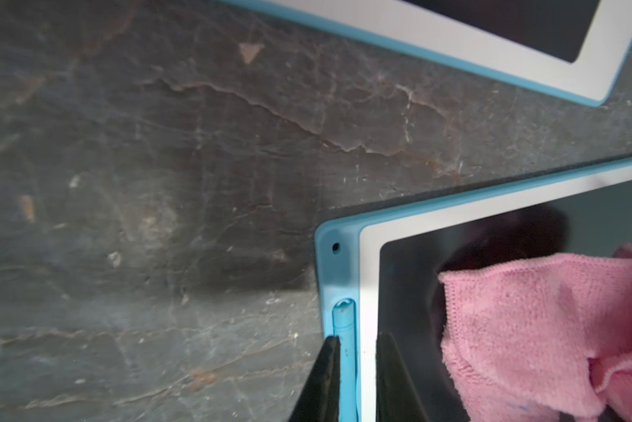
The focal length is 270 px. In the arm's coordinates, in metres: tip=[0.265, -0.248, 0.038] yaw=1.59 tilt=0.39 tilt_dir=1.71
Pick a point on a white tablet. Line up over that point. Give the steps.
White tablet: at (536, 24)
Spot straight below the gripper: (334, 305)
Error right in the image ≈ 0.078 m
Error up in the image ≈ 0.098 m
Image right, in the arm's axes = (cos(yaw), sin(yaw)) = (cos(1.59), sin(1.59)) = (-0.019, 1.000)
Image up, in the arm's axes = (-sin(yaw), cos(yaw)) = (-1.000, -0.019)
Move = error right * image right + error up * image up = 0.078 * (-0.019, 1.000) + 0.098 * (-1.000, -0.019) = (-0.099, 0.076) m
Goal = tip + move = (0.265, -0.248) + (-0.099, 0.076) = (0.166, -0.172) m
Distance to move = sqrt((-0.099)^2 + 0.076^2) = 0.125 m
Lined up already (within 0.02 m)? 0.125 >= 0.02, so no
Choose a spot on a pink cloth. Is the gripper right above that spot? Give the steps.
Pink cloth: at (566, 336)
Spot straight below the gripper: (334, 305)
Error right in the image ≈ 0.107 m
Error up in the image ≈ -0.027 m
Image right, in the arm's axes = (cos(yaw), sin(yaw)) = (cos(1.59), sin(1.59)) = (-0.019, 1.000)
Image up, in the arm's axes = (-sin(yaw), cos(yaw)) = (-1.000, -0.019)
Move = error right * image right + error up * image up = 0.107 * (-0.019, 1.000) + (-0.027) * (-1.000, -0.019) = (0.025, 0.108) m
Goal = tip + move = (0.265, -0.248) + (0.025, 0.108) = (0.290, -0.140) m
Distance to move = sqrt(0.025^2 + 0.108^2) = 0.111 m
Lined up (within 0.02 m)? 0.111 >= 0.02, so no
